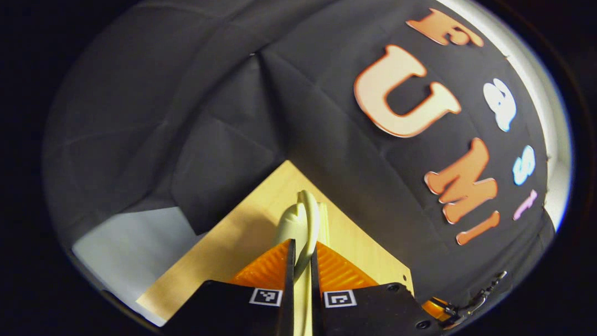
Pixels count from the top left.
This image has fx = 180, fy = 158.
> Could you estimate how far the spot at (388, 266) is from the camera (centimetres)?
Maybe 77.4 centimetres.
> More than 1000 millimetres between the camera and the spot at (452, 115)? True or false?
False
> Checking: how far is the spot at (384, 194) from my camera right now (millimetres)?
It's roughly 716 millimetres from the lens.
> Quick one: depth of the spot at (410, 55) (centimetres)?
It's about 42.1 centimetres away.
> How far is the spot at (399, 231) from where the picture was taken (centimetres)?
Close to 76.8 centimetres.
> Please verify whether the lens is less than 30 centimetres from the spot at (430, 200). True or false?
False
